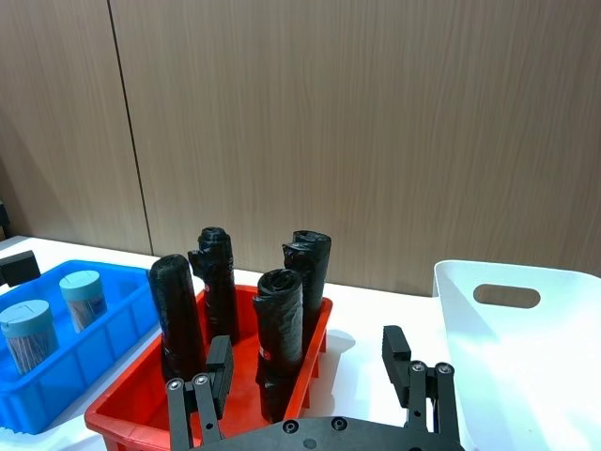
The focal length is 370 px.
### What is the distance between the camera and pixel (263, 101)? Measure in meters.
about 0.581 m

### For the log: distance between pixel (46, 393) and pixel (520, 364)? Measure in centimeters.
about 54.2 cm

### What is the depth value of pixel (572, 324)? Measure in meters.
about 0.452 m

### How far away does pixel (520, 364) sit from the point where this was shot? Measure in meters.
about 0.460 m

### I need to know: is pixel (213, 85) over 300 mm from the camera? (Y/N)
Y

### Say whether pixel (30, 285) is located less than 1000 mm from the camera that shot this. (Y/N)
Y

